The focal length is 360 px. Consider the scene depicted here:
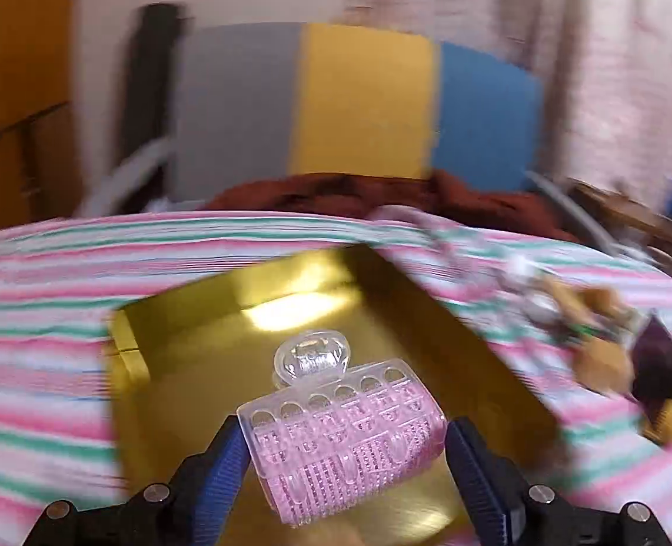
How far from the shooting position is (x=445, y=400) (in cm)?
28.3

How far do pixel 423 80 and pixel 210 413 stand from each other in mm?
1008

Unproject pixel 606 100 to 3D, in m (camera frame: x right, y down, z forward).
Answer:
(0.932, -0.657, 0.905)

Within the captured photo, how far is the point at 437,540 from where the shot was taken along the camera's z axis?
0.185 m

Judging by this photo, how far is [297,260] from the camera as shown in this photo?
1.178 ft

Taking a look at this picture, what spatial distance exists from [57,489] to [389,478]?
261mm

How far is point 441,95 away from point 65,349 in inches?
41.56

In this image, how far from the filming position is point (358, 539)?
0.186m

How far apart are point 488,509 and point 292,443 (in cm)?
6.5

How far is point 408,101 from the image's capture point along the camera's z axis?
0.941m

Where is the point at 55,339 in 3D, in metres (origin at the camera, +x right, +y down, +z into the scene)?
(-0.302, 0.059, 0.298)

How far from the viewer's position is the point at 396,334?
0.349 metres

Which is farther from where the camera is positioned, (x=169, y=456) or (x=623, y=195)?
(x=623, y=195)

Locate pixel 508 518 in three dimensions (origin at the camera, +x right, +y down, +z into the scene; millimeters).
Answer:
(38, 53, 60)

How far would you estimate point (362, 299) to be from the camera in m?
0.388

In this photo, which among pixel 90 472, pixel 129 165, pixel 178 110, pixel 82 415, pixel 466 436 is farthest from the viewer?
pixel 178 110

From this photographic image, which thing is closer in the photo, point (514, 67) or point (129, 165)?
point (129, 165)

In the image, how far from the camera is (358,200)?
30.10 inches

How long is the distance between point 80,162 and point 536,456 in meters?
1.616

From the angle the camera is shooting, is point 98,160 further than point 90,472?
Yes

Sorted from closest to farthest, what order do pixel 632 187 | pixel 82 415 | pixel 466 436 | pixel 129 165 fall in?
pixel 466 436 → pixel 82 415 → pixel 129 165 → pixel 632 187

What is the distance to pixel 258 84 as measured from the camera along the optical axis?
0.902m

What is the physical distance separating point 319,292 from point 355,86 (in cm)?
76.3
